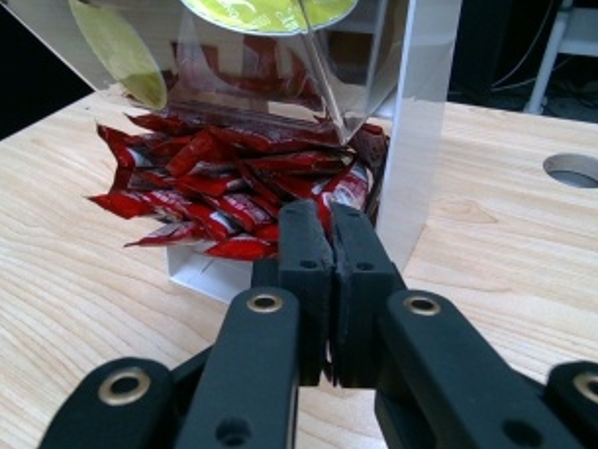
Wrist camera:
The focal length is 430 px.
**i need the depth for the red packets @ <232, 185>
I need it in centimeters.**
18.3

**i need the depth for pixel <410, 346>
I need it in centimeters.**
6.4

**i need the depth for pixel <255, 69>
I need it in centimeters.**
13.2

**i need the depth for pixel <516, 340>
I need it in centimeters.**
23.5

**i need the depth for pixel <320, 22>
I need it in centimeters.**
11.4

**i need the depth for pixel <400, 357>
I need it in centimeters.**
6.8

